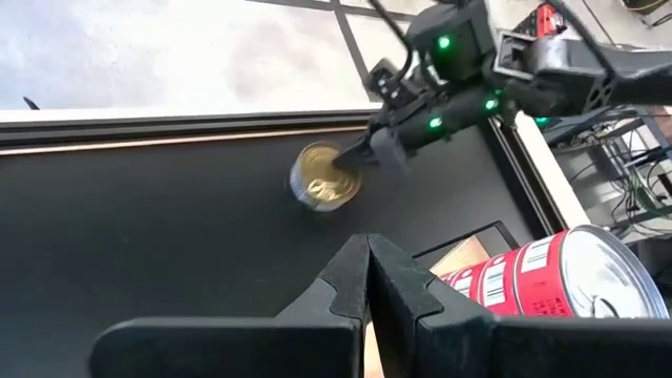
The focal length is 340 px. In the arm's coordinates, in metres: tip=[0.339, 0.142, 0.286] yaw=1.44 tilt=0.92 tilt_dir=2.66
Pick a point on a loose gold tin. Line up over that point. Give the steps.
Loose gold tin: at (326, 175)
Spot straight below the gripper: (230, 335)
Gap right in the image ≈ 0.089 m
Gap up in the image ≈ 0.192 m
Image right, in the arm's axes = (cos(yaw), sin(yaw)) = (cos(1.44), sin(1.44)) = (0.130, 0.991)
Image up, in the arm's axes = (-sin(yaw), cos(yaw)) = (-0.991, 0.130)
Move = gap right × image right + gap up × image up = 0.089 × (0.130, 0.991) + 0.192 × (-0.991, 0.130) = (-0.179, 0.113) m
Target = tip + move = (0.339, 0.142) + (-0.179, 0.113) = (0.160, 0.255) m
Distance to move = √((-0.179)² + 0.113²) = 0.212 m
Lined up before moving (within 0.02 m)? 0.212 ≥ 0.02, so no
